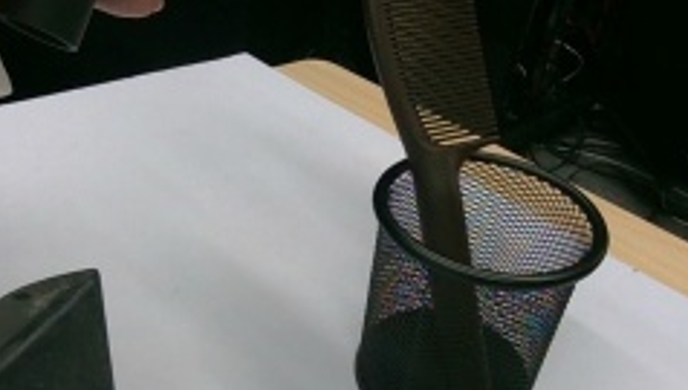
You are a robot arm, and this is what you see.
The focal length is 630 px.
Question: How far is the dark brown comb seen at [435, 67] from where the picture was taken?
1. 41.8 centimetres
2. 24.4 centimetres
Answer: 2.

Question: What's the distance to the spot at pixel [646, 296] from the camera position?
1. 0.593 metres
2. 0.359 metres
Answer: 2.

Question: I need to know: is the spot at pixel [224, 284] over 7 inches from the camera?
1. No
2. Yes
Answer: 2.

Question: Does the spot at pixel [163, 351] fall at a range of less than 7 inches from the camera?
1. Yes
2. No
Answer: 2.

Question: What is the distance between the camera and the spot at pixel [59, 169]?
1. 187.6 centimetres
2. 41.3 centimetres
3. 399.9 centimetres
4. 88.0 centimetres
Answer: 2.

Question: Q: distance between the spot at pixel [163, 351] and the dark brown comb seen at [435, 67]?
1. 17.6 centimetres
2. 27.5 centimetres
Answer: 1.

